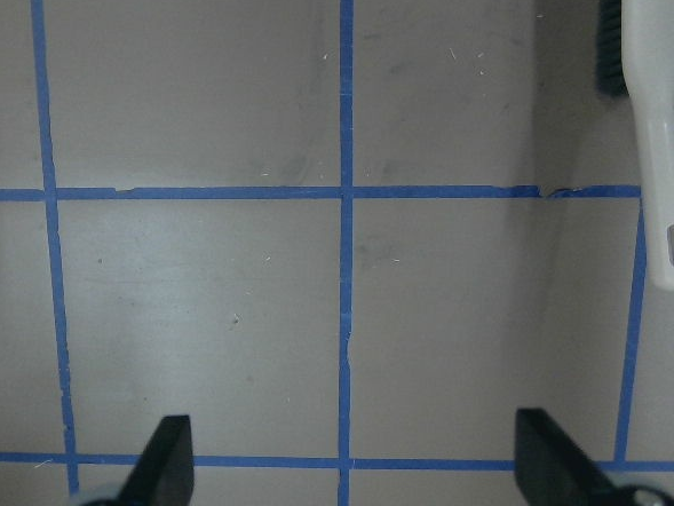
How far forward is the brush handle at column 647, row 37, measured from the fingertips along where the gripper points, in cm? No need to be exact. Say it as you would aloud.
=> twenty-one centimetres
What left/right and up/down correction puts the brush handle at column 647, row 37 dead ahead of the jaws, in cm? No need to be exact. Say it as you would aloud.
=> twenty-one centimetres to the right, seventeen centimetres up
